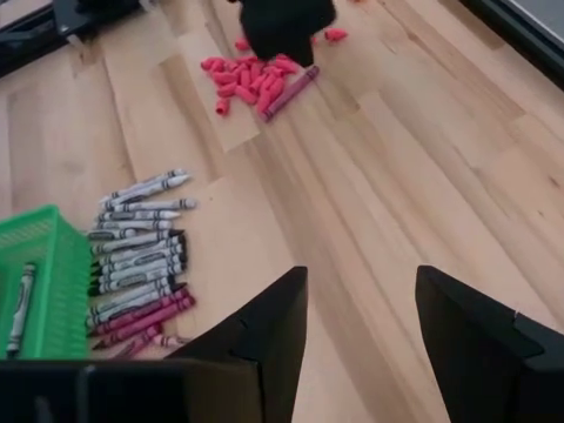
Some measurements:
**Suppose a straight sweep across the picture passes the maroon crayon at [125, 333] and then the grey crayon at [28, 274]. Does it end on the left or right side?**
left

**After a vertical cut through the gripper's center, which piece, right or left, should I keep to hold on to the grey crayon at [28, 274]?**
left

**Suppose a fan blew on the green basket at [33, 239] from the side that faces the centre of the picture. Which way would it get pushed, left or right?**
left

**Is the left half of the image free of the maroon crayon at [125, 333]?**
no

